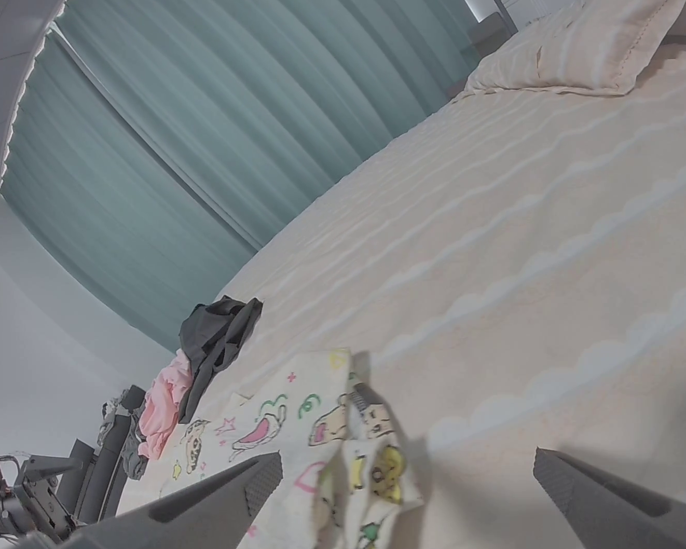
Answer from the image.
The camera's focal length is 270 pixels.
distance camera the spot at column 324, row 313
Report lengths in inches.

About 12.4 in.

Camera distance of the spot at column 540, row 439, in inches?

About 3.1 in.

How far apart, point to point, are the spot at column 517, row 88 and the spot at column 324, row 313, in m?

About 0.639 m.

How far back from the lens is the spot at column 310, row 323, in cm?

About 32.5 cm.

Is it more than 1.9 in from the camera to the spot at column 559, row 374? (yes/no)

Yes.

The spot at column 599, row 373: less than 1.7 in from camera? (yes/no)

No.

